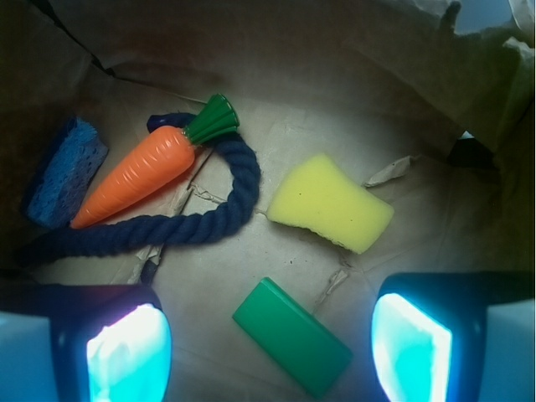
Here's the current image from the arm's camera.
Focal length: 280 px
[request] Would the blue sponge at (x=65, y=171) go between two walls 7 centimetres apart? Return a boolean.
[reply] True
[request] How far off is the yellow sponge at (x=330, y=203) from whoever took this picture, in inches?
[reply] About 5 inches.
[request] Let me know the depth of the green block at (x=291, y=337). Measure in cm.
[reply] About 14 centimetres.
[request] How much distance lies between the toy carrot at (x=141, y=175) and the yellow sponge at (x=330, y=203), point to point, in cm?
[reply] About 11 centimetres.
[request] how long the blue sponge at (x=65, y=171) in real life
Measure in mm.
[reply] About 69 millimetres.
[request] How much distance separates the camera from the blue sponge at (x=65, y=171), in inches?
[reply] About 6 inches.
